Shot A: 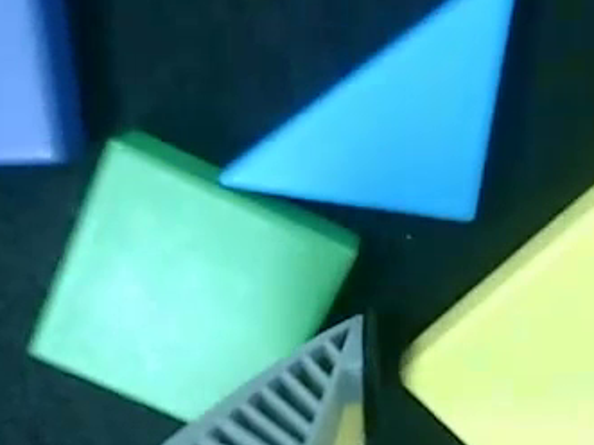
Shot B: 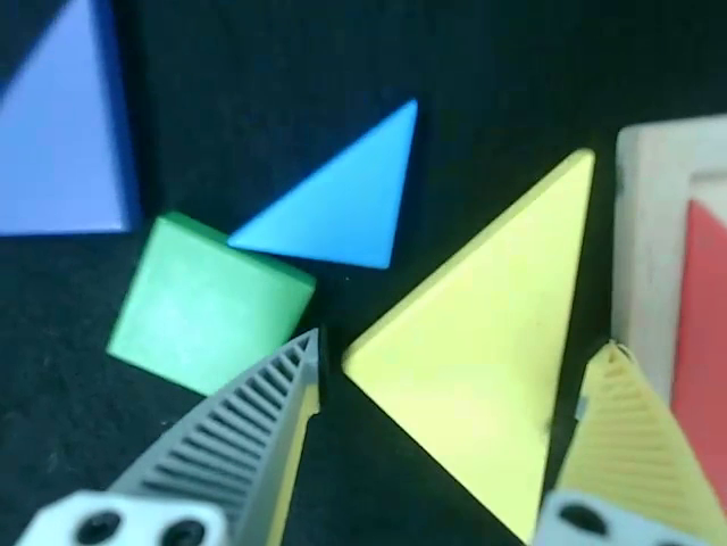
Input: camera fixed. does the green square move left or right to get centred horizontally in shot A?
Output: right
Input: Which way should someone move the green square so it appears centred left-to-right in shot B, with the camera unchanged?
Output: right
